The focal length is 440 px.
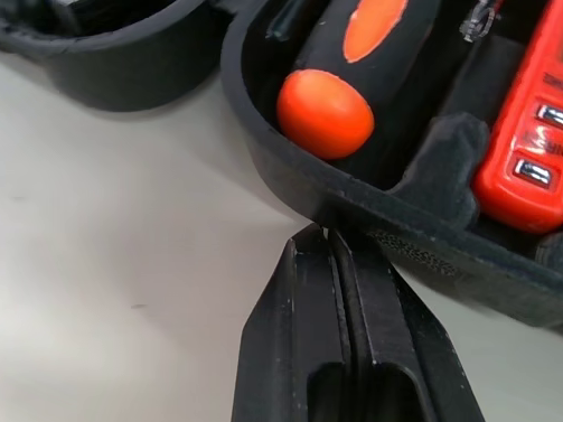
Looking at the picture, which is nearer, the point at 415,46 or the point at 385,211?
the point at 385,211

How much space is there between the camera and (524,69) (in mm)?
98

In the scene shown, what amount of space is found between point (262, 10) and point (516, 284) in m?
0.07

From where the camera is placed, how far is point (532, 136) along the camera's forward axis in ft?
0.30

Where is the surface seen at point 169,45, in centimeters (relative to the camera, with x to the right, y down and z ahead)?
(-2.5, -3.6, 9.8)

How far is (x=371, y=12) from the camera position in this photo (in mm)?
96

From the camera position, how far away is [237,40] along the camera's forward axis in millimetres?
89

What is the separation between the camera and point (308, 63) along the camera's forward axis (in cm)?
9.5

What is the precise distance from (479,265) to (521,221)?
1.06 inches

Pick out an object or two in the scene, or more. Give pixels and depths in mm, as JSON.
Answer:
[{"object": "screwdriver handle", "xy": [365, 47], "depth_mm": 94}]

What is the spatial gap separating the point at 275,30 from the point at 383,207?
0.05 m

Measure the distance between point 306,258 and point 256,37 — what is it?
1.91 inches

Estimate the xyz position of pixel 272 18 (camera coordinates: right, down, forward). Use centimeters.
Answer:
(-0.2, -4.2, 9.7)

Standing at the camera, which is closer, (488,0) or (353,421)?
(353,421)

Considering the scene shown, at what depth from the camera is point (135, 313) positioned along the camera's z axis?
0.320 ft

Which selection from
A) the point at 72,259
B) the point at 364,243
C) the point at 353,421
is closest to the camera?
the point at 353,421

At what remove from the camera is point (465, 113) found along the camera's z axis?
95 mm

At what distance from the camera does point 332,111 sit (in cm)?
9.1
